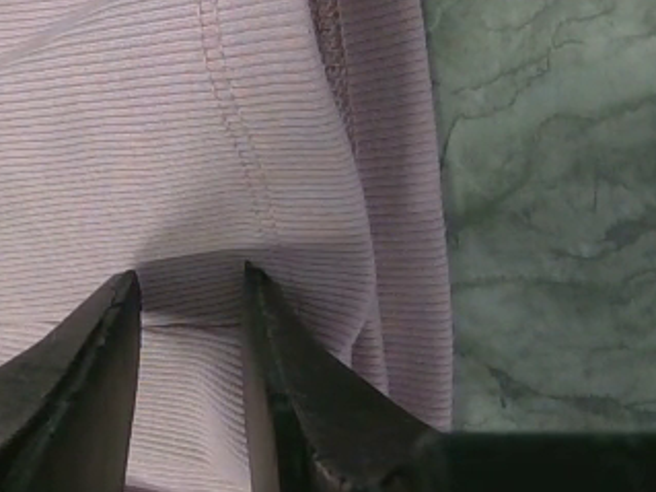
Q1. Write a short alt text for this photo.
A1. Gripper over ribbed pink fabric on a green marbled surface

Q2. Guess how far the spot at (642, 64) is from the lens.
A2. approximately 120 millimetres

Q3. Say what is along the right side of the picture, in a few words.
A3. A green, marble-patterned surface

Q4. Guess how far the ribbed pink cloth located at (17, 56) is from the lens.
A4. approximately 144 millimetres

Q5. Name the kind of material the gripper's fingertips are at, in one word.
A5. Fabric

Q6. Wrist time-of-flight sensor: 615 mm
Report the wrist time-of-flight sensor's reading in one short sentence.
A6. The wrist time-of-flight sensor reads 615 mm.

